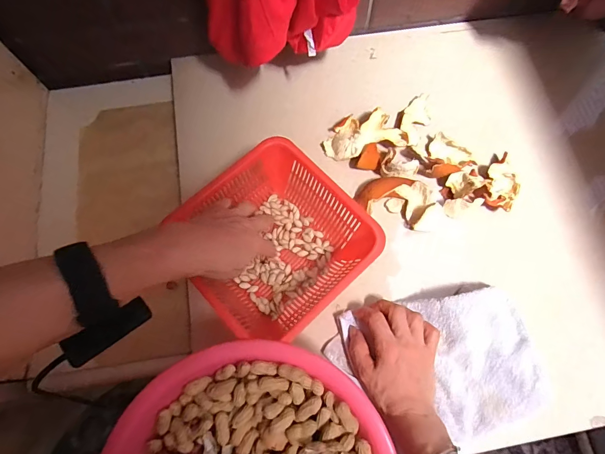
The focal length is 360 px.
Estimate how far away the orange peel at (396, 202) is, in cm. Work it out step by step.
Edges: (360, 186), (444, 220)
Actual size ≈ 12.0 cm
Size in the image = √((444 − 360)² + (220 − 186)²) = 91 px
Depth = focal length × actual size / size in the image = 360 × 12.0 / 91 = 47.5 cm
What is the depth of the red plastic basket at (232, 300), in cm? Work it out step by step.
Edges: (206, 301), (332, 180)
Actual size ≈ 20.4 cm
Size in the image = √((332 − 206)² + (301 − 180)²) = 175 px
Depth = focal length × actual size / size in the image = 360 × 20.4 / 175 = 42.0 cm
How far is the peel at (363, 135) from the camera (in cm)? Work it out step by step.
Edges: (322, 149), (400, 130)
Actual size ≈ 11.3 cm
Size in the image = √((400 − 322)² + (149 − 130)²) = 80 px
Depth = focal length × actual size / size in the image = 360 × 11.3 / 80 = 50.9 cm
